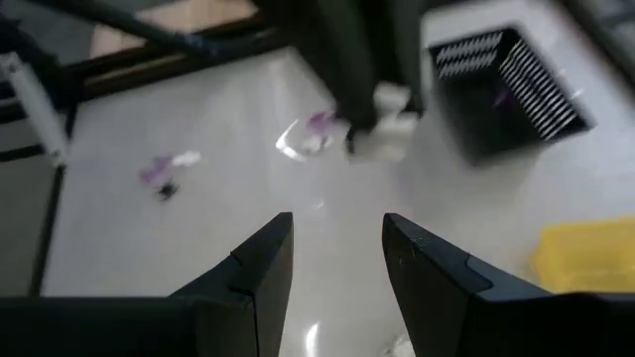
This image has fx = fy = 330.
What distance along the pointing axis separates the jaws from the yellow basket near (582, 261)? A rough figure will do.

16 cm

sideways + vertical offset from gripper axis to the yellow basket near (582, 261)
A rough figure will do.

Right by 24 cm; down by 12 cm

